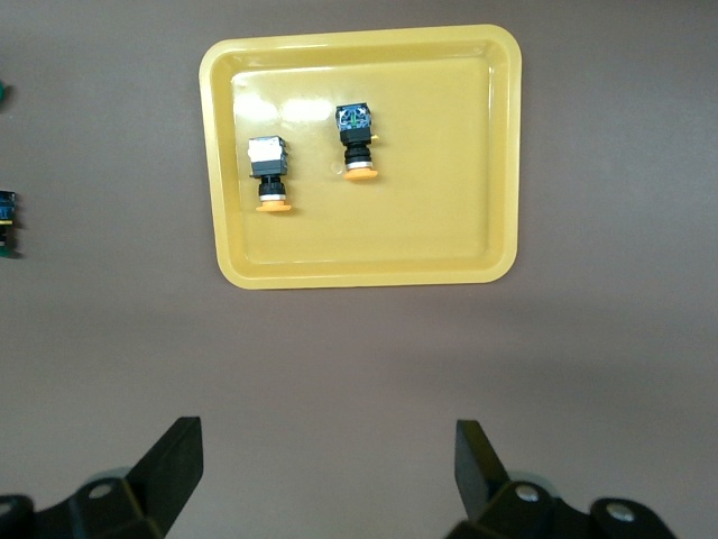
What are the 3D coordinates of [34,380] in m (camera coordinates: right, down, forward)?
(-0.430, 0.143, 0.564)

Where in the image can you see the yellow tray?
(219, 168)

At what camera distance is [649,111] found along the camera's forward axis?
18.37 inches

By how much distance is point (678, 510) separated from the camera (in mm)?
553

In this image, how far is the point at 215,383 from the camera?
0.552 m

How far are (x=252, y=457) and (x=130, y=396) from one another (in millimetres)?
178

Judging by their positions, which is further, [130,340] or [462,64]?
[130,340]

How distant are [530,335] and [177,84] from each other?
501mm

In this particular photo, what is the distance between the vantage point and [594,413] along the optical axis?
1.754ft

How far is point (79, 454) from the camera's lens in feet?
1.908

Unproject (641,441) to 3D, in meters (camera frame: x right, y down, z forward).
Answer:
(0.350, 0.214, 0.539)

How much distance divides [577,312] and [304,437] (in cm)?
37.1

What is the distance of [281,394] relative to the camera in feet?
1.805

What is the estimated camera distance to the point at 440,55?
46.5 centimetres

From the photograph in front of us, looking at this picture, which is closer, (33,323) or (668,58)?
(668,58)

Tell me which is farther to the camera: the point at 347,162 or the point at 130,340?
the point at 130,340

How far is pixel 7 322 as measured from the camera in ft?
1.804

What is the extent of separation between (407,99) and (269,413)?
41.6cm
